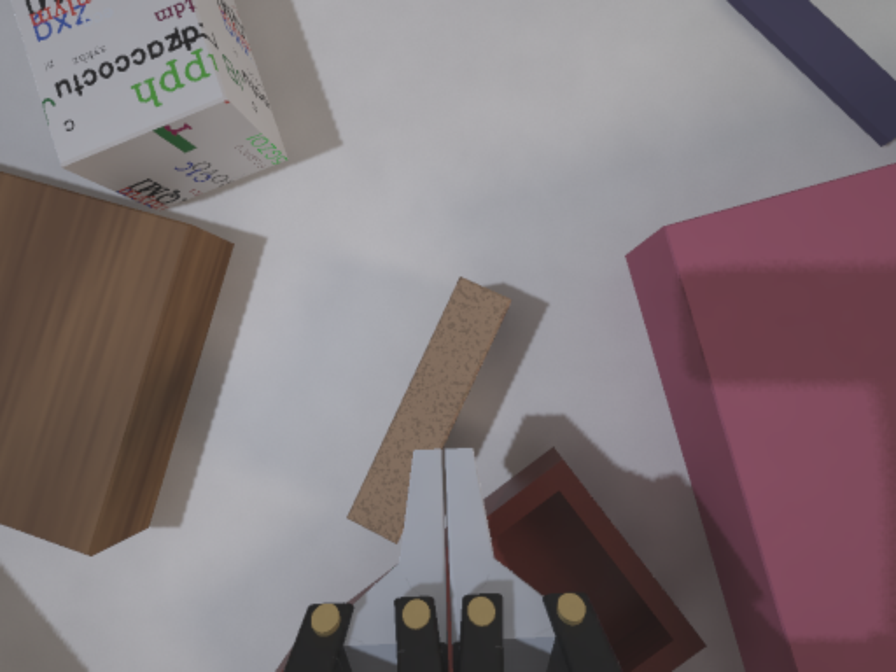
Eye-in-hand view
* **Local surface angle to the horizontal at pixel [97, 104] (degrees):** 0
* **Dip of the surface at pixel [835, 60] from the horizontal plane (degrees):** 0
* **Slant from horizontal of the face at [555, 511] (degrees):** 0
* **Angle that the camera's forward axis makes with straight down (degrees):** 6
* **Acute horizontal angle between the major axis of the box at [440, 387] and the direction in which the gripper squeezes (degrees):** 63
